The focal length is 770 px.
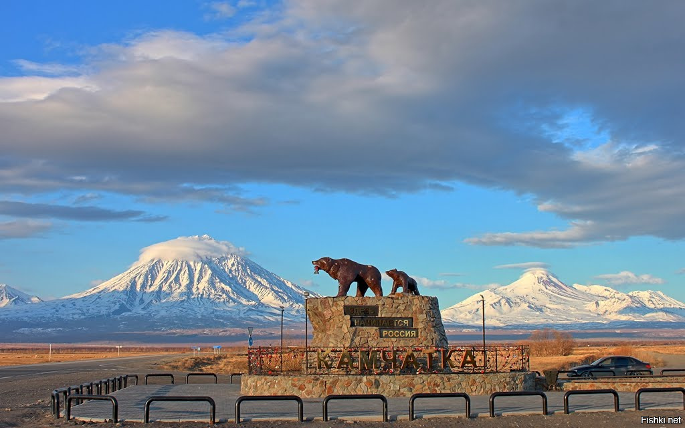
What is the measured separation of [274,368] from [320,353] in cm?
190

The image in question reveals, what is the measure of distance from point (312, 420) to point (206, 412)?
3246 millimetres

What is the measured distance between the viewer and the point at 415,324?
26156 mm

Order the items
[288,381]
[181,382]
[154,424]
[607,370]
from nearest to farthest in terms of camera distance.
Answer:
[154,424]
[288,381]
[607,370]
[181,382]

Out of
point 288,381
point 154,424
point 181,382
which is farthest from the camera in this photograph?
point 181,382

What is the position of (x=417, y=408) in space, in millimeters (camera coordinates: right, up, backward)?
(1949, -5032, -19812)

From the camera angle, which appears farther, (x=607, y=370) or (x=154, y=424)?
(x=607, y=370)

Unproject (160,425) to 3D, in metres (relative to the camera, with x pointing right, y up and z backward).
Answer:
(-4.01, -4.67, -16.89)

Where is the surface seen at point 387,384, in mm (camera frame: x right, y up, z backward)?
(1405, -5319, -23812)

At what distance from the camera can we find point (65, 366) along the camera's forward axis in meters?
56.4

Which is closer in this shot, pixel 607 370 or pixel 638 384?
pixel 638 384

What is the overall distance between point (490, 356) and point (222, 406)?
413 inches

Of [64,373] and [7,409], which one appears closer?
[7,409]

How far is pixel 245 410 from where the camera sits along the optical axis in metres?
19.2

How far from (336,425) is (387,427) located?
3.65 feet

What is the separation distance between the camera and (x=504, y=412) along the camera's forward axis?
1838cm

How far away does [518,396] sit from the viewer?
2277 cm

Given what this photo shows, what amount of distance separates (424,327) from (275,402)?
672 cm

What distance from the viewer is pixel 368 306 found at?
86.3 feet

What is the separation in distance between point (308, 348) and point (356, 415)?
25.4 ft

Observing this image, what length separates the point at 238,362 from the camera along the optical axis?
6197cm

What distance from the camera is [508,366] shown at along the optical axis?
29.2m

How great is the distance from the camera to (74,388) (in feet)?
73.4
